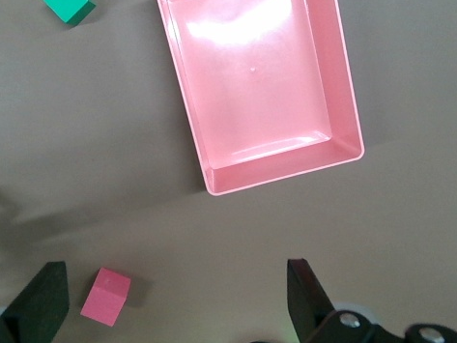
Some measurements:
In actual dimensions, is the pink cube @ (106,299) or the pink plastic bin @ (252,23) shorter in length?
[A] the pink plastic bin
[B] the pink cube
B
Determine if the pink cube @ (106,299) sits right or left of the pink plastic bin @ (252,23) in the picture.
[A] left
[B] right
A
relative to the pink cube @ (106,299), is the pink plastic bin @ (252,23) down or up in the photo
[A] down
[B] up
B
